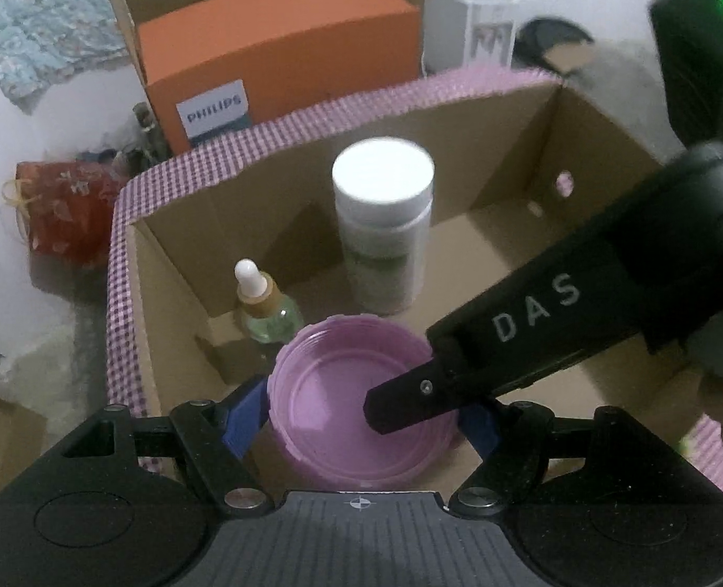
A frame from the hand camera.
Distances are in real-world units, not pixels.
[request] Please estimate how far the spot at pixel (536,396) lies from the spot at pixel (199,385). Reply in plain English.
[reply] Best guess: 194 mm.
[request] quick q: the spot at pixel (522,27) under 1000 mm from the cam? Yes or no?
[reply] No
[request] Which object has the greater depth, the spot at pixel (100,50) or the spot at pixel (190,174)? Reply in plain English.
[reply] The farther one is the spot at pixel (100,50).
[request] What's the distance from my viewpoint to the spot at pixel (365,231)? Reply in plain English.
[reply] 194 mm.
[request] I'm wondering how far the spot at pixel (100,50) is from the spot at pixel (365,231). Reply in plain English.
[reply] It's about 1164 mm.
